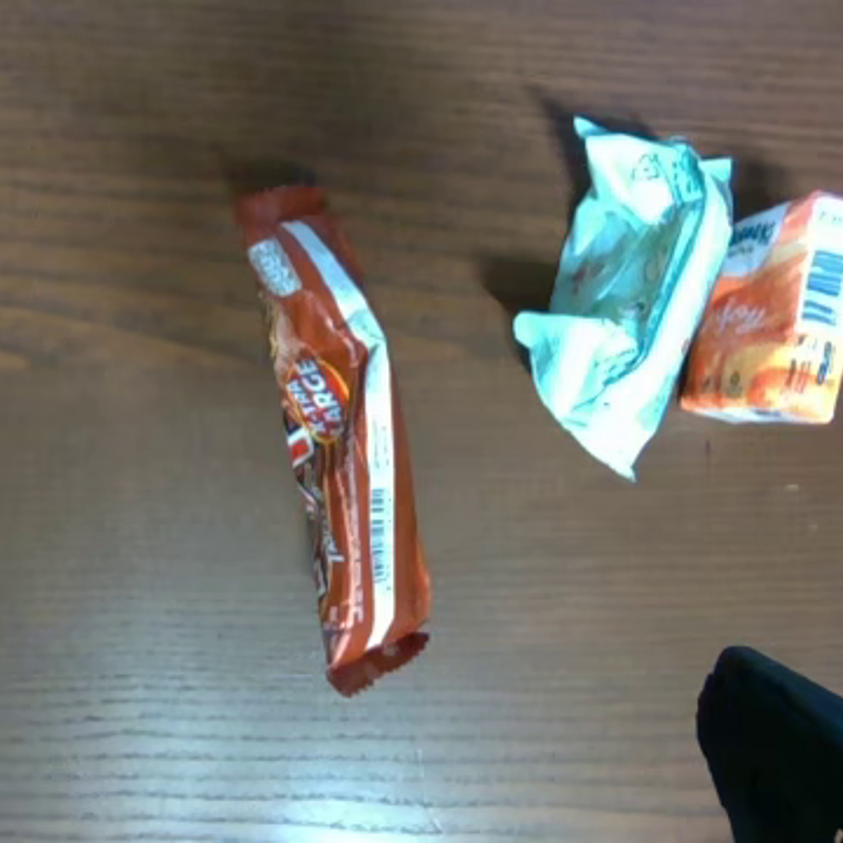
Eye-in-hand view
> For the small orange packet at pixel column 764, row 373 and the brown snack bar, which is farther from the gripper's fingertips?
the small orange packet
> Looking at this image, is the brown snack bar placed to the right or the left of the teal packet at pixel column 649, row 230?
left
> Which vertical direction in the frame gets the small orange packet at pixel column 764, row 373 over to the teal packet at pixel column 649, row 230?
up
